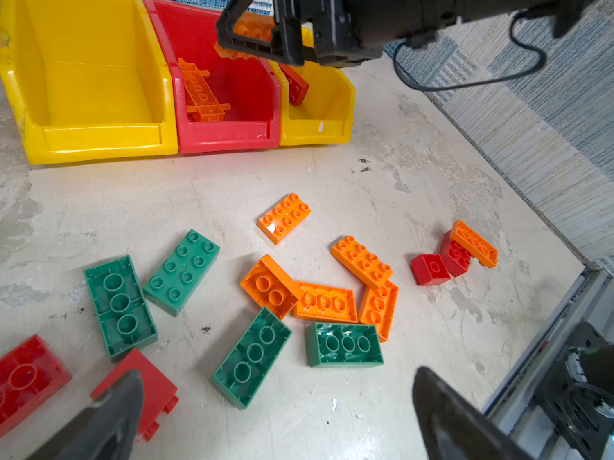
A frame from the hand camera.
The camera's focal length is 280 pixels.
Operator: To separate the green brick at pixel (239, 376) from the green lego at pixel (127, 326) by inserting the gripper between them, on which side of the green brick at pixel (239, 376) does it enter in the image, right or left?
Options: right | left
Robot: left
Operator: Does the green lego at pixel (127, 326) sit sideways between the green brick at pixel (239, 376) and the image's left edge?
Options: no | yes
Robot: yes
